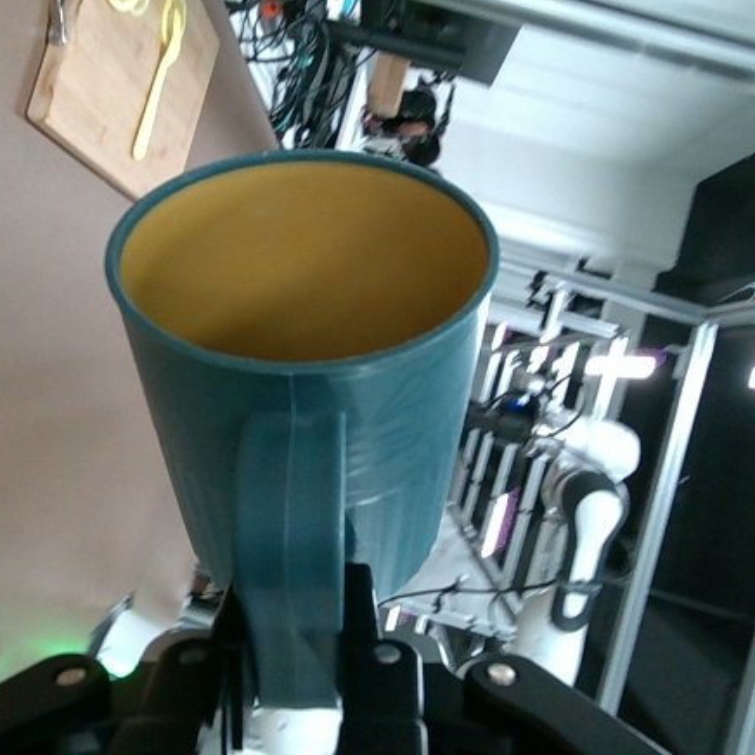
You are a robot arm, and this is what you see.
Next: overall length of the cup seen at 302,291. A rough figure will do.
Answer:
My estimate is 11 centimeters.
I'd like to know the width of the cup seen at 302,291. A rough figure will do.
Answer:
Approximately 7 centimeters.
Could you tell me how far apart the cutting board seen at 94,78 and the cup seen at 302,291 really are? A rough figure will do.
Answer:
That's roughly 50 centimeters.
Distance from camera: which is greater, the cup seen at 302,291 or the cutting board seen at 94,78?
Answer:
The cutting board is further away.
